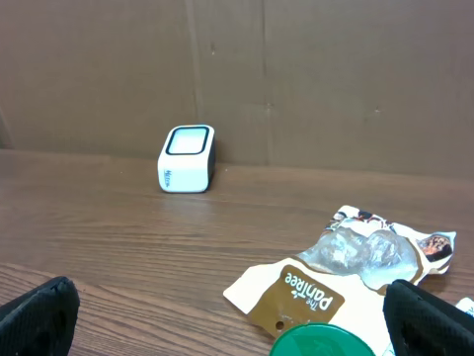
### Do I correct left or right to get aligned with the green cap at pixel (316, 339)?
Right

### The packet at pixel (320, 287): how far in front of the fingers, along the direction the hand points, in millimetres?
154 mm

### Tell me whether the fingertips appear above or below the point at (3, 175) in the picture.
Below

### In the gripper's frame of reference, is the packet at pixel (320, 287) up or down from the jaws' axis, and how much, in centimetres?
14 cm down

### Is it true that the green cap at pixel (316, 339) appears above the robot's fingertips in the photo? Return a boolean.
False

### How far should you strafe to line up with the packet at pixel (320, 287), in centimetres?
8 cm to the right

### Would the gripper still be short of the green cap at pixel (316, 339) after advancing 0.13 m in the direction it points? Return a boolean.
False

